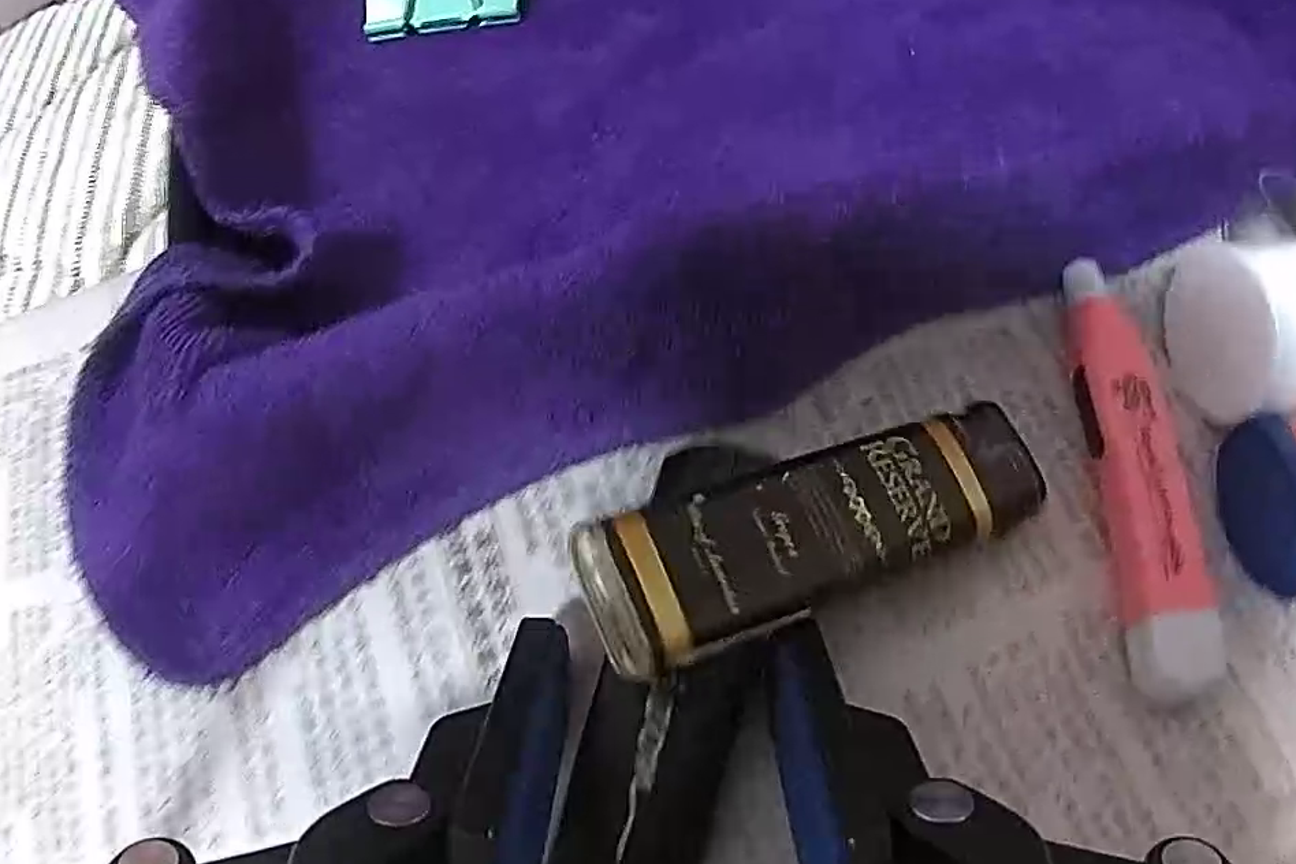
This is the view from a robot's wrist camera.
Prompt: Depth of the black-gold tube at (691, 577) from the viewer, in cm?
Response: About 11.2cm from the camera.

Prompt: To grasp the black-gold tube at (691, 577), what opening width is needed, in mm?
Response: Approximately 20mm.

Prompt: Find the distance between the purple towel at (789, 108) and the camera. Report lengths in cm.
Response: 18.4cm or so.

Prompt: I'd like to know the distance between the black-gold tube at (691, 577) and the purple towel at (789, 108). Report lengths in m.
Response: Straight line: 0.122m.

